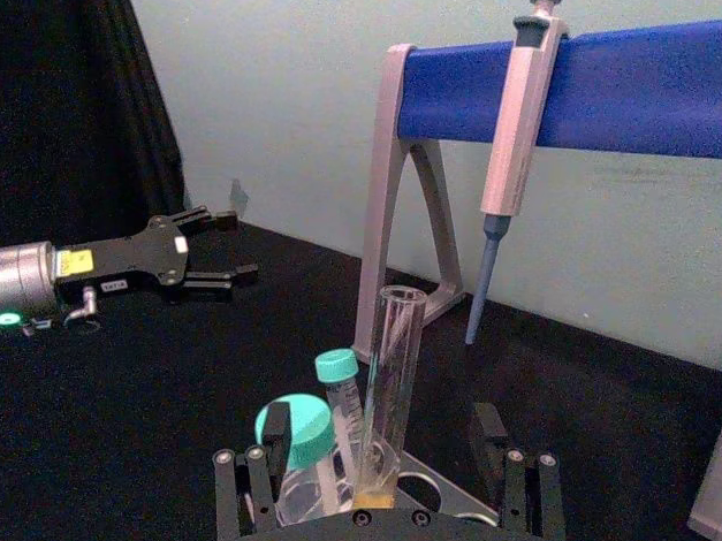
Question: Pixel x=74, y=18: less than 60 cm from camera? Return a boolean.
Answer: false

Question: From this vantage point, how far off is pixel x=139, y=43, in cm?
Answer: 86.3 cm

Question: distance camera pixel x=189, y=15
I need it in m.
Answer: 0.740 m

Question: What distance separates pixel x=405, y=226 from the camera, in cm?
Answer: 59.2 cm

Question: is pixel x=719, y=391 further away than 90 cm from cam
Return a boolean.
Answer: false

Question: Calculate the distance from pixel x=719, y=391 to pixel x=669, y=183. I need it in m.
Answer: 0.174 m

